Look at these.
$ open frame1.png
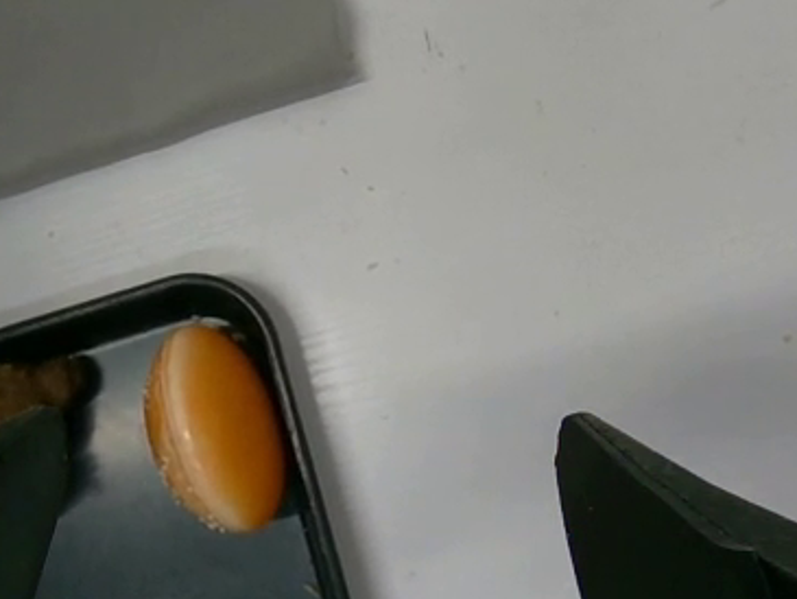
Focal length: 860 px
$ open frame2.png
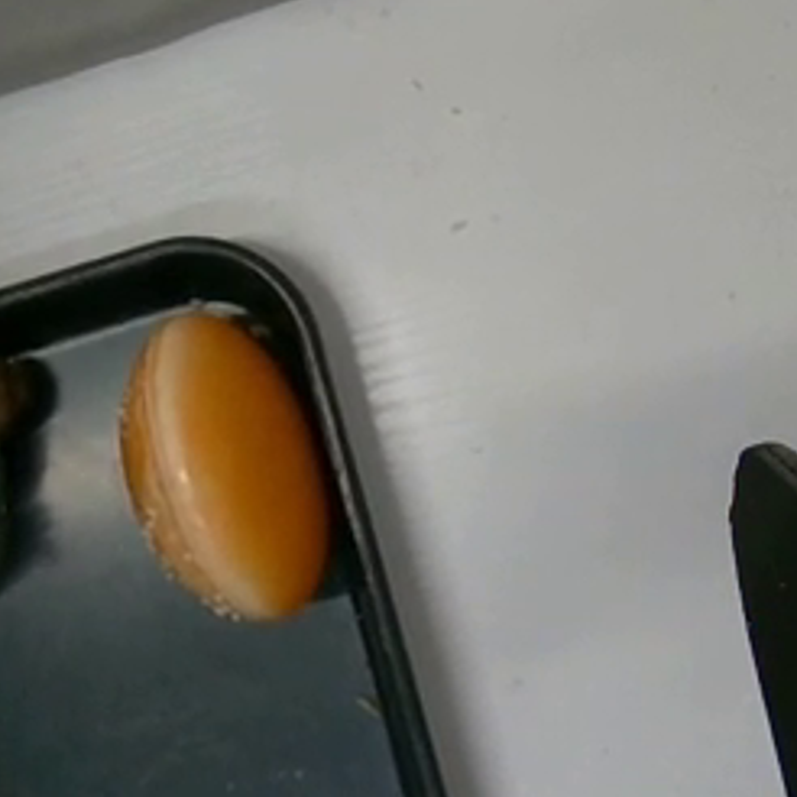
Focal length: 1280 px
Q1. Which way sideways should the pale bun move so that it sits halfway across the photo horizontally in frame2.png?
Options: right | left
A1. right

